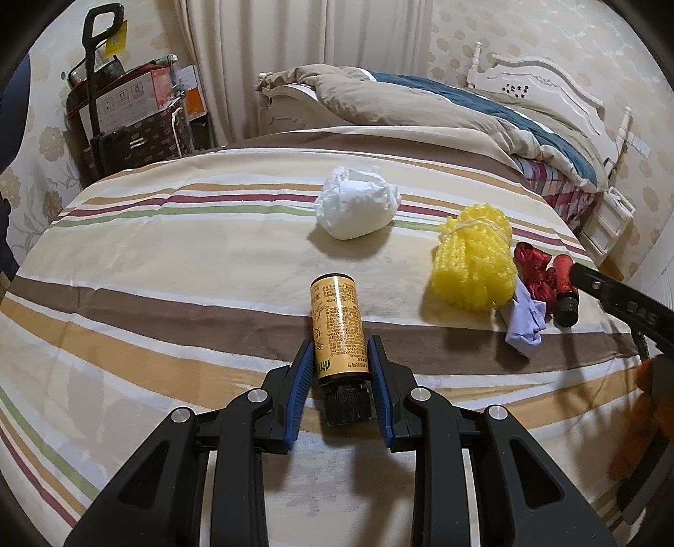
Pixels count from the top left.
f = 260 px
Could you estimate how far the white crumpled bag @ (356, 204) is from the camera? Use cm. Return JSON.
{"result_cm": 15.7}
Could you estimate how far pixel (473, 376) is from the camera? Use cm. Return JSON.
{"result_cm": 12.0}
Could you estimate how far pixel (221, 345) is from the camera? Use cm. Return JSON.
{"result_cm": 12.6}
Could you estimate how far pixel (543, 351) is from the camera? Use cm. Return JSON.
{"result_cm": 12.8}
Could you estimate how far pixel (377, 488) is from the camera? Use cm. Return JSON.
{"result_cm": 8.5}
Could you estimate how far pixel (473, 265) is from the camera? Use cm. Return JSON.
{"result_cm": 12.2}
